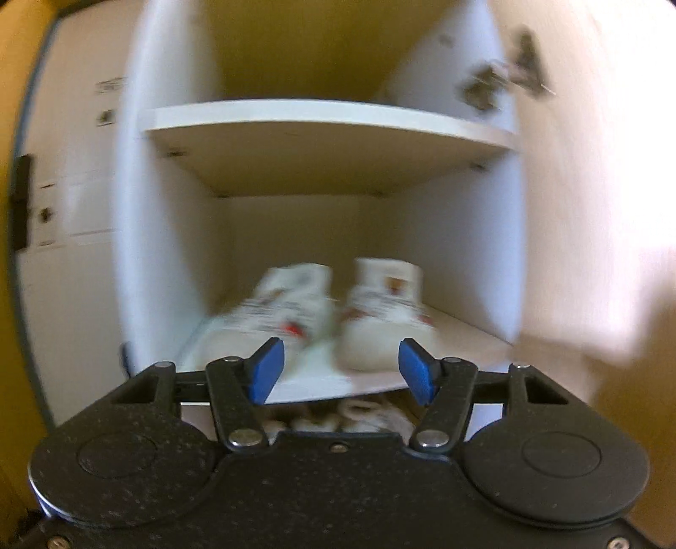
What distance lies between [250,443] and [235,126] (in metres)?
0.165

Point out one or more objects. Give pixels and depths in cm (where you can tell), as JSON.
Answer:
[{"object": "empty shelf", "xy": [325, 123], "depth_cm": 16.3}, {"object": "door hinge", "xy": [499, 80]}]

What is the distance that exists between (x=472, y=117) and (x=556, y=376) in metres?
0.218

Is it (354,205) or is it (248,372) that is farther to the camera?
(354,205)

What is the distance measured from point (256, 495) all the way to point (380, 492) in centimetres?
2.0

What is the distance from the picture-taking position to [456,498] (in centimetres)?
4.0

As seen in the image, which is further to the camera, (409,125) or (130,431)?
(409,125)

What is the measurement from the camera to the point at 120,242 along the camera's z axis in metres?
0.137

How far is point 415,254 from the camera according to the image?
1.194 feet

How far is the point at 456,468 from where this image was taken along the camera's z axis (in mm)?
48

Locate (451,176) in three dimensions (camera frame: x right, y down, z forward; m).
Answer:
(0.105, -0.105, 0.285)

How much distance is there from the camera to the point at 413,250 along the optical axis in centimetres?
37.0

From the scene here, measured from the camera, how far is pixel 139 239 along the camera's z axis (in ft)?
0.498

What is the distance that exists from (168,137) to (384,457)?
196 mm

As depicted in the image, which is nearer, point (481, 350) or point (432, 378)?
point (432, 378)

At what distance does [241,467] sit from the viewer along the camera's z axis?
0.047 metres

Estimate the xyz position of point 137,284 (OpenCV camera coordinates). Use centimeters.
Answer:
(-11.7, 0.1, 14.9)

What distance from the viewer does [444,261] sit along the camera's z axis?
0.308 meters
